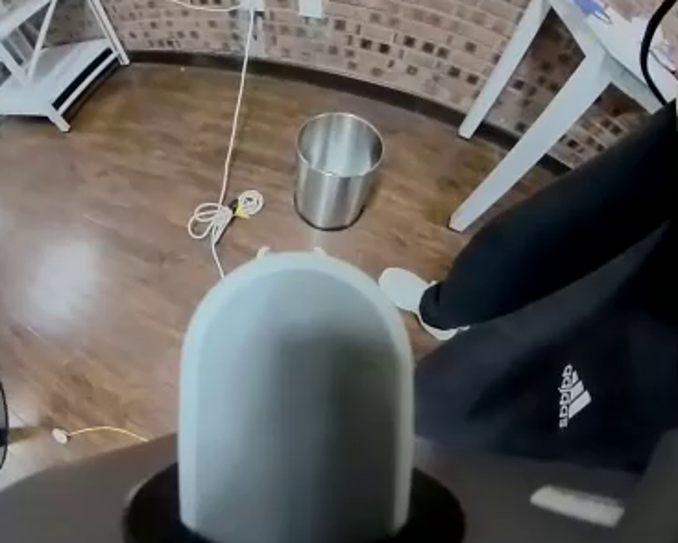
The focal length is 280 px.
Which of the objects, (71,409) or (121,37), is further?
(121,37)

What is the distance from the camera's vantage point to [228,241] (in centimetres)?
87.8

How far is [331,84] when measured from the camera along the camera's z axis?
1.161 meters

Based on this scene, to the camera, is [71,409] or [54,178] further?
[54,178]

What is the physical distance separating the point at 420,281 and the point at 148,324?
2.833 ft

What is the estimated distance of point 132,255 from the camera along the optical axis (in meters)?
0.801

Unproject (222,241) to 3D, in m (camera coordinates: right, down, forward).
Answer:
(-0.384, -0.104, 0.875)

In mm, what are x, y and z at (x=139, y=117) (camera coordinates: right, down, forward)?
(-901, -742, 1008)

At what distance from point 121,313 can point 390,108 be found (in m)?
1.373

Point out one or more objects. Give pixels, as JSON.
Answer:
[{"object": "pale dustpan handle", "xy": [294, 403]}]

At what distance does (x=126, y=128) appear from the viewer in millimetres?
980

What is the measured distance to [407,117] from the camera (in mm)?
1187

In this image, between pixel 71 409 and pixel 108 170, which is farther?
pixel 108 170

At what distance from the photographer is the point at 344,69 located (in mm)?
1088

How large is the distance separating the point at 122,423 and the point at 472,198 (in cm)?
130.8

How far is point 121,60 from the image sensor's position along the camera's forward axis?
108.2cm

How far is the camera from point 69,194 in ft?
2.736

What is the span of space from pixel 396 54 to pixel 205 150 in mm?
856
